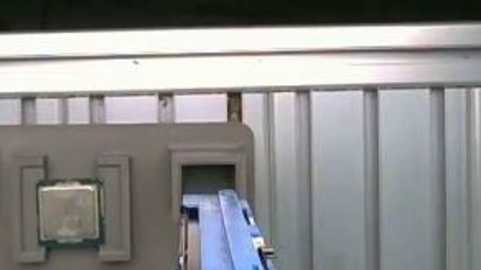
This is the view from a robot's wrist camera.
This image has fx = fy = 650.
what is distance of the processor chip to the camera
14.2 inches
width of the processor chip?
1.4 inches
